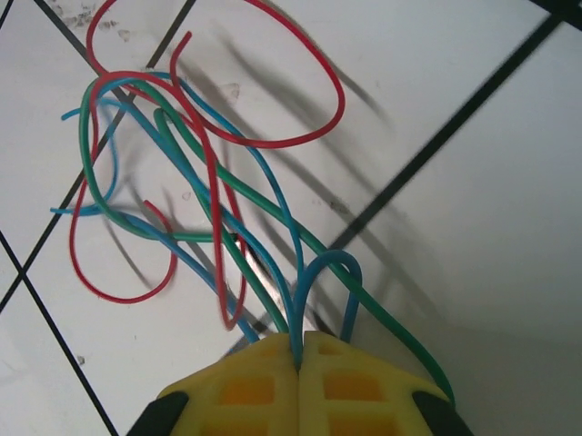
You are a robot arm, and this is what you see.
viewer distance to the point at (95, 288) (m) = 0.148
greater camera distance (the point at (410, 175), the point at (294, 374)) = point at (410, 175)
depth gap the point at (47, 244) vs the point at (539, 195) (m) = 0.076
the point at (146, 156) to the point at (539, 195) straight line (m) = 0.126
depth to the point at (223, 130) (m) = 0.121
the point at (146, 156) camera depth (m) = 0.136
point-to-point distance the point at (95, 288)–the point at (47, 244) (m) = 0.036
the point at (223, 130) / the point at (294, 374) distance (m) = 0.083
